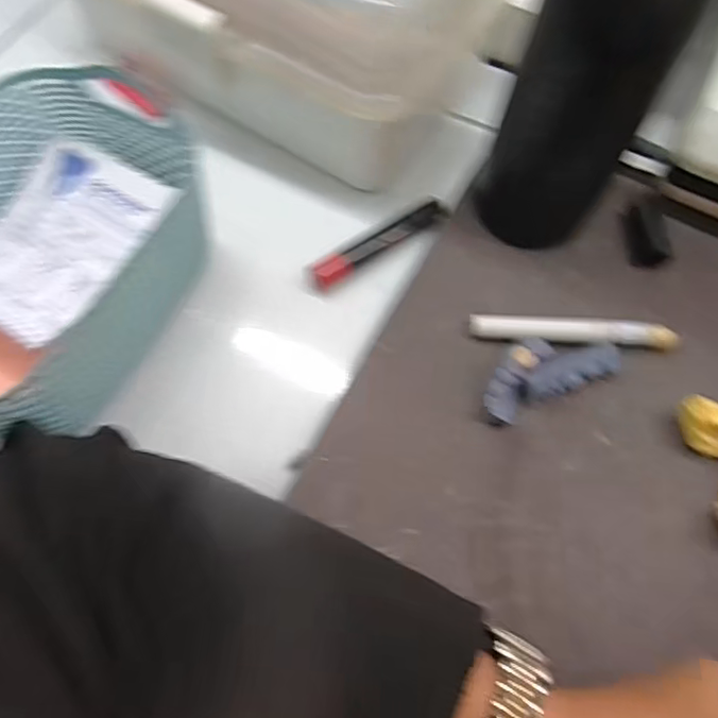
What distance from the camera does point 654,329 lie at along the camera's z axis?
0.32m

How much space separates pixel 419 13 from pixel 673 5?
124mm

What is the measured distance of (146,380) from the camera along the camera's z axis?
31.3 cm

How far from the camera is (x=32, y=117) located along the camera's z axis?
0.30 metres

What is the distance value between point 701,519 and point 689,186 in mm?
185

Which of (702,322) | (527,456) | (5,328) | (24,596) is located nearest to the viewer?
(24,596)

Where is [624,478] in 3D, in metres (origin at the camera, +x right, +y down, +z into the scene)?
(0.132, 0.059, 0.310)

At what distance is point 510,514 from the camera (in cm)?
29.7

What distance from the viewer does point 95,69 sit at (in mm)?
284

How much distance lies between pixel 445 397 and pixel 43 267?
0.22 meters

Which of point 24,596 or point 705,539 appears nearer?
point 24,596

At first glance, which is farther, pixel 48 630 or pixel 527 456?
pixel 527 456

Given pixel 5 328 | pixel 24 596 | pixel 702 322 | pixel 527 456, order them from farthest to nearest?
1. pixel 702 322
2. pixel 527 456
3. pixel 5 328
4. pixel 24 596

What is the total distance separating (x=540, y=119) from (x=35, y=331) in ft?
0.84

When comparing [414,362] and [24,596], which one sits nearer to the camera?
[24,596]

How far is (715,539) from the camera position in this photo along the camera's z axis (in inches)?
11.67

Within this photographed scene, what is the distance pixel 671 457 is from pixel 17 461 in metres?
0.29

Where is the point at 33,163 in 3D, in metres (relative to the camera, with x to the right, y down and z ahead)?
(-0.176, -0.106, 0.317)

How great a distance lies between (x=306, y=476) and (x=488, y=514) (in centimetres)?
8.9

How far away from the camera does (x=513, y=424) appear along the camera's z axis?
1.027 ft

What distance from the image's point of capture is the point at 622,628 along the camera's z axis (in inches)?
10.94

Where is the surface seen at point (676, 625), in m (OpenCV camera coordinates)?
(0.139, 0.116, 0.278)

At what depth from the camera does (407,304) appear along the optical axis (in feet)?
1.09
